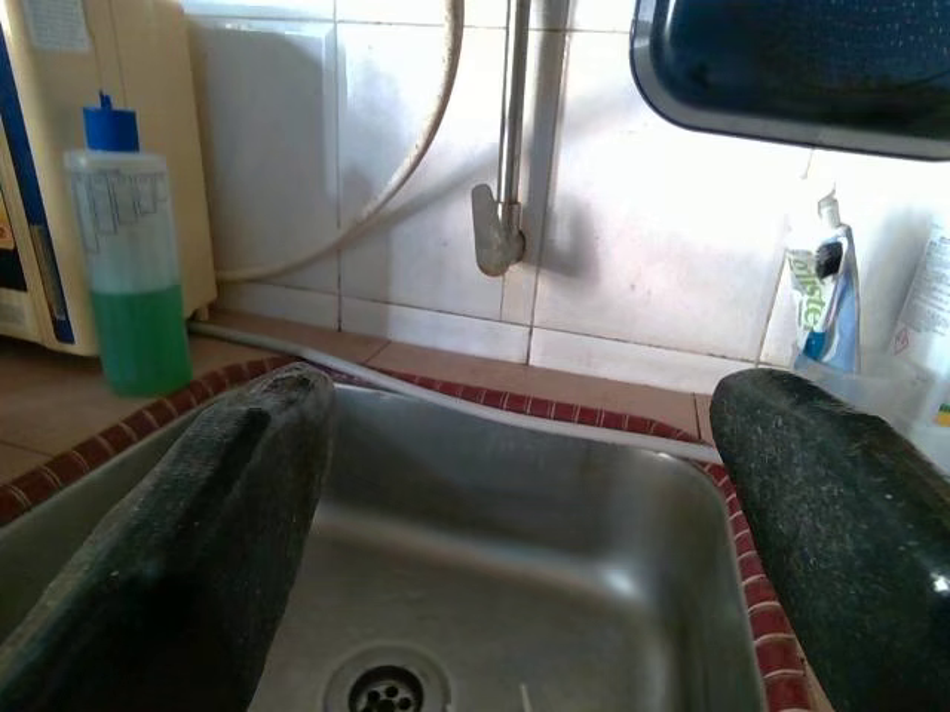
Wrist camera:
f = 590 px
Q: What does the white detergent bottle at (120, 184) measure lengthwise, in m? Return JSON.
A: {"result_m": 0.207}
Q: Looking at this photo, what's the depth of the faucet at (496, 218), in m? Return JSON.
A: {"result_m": 0.442}
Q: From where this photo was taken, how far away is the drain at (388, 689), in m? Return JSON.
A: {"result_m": 0.413}
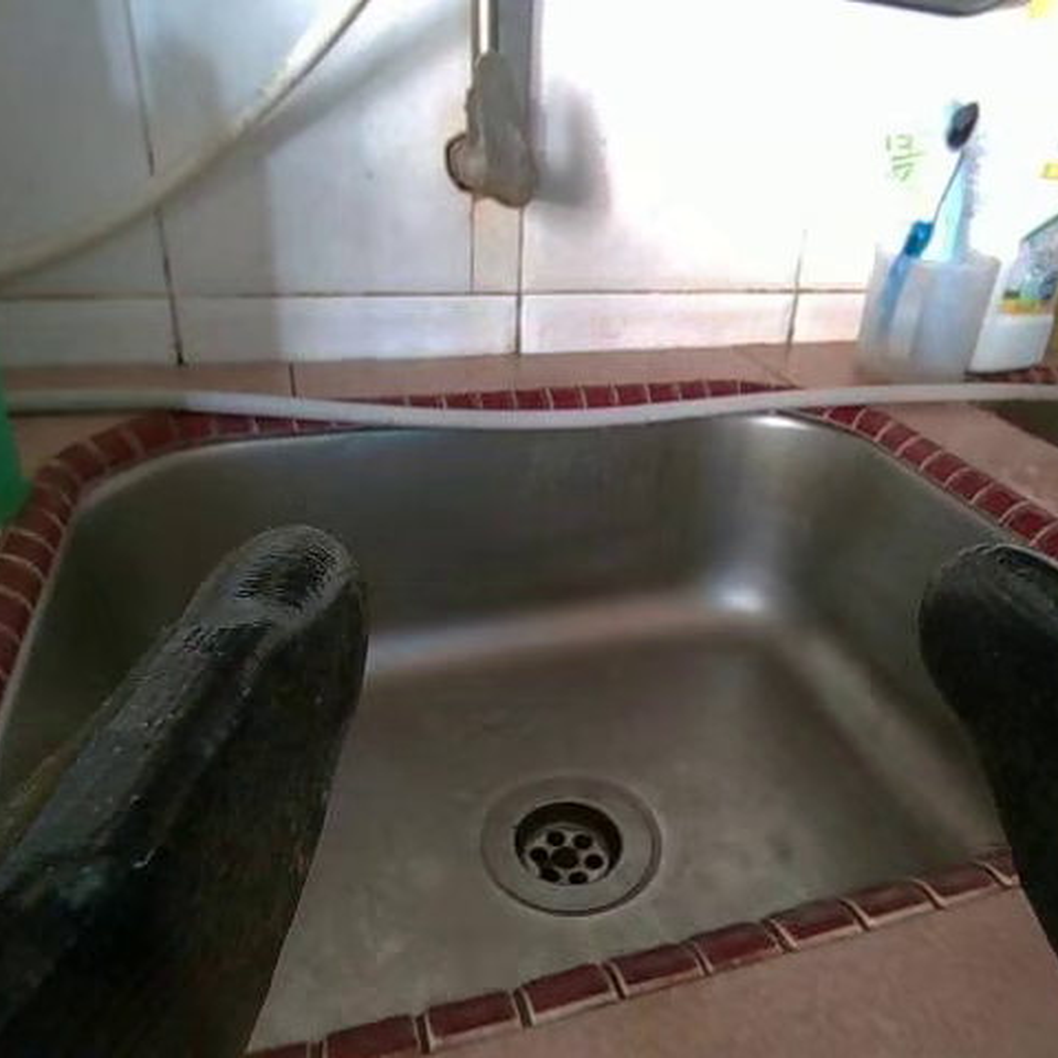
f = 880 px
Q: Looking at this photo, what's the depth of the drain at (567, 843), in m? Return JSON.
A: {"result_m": 0.422}
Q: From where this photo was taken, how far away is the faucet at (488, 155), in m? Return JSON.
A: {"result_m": 0.418}
